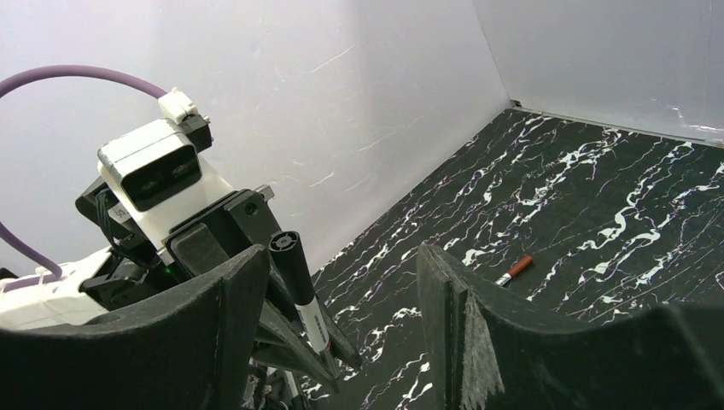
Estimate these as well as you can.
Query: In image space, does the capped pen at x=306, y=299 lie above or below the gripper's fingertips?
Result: below
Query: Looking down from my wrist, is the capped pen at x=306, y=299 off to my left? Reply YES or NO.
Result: YES
